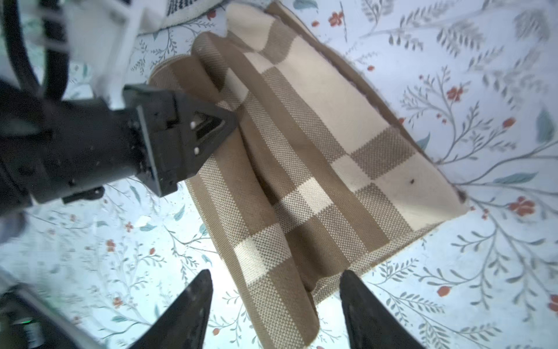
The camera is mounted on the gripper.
**Question:** How far sideways must you move the gripper to be aligned with the brown cloth at (x=316, y=192) in metres?
**Answer:** 0.040 meters to the right or so.

**Question:** how much further forward from the jaw tips to the brown cloth at (x=316, y=192)
(in metres)
**Answer:** 0.110 meters or so.

